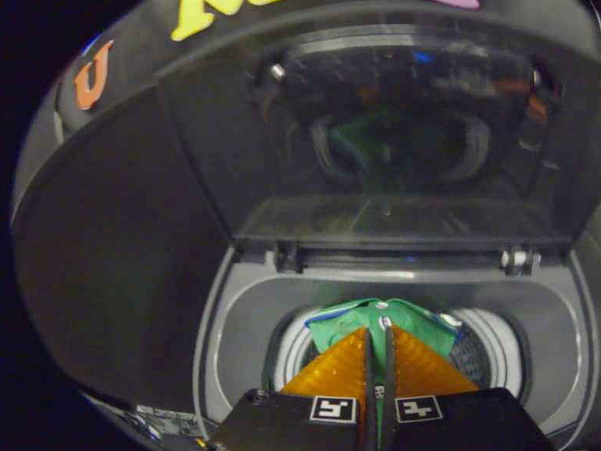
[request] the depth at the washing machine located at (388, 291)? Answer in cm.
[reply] Roughly 19.7cm.
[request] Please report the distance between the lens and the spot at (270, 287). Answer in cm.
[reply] Somewhere near 23.9cm.
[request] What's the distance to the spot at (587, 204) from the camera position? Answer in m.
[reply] 0.094m from the camera.
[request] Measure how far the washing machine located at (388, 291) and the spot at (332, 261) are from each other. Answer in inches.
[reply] I get 2.3in.
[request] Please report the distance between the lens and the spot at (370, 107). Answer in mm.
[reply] It's 132mm away.
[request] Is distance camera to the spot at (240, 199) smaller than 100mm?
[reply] No.
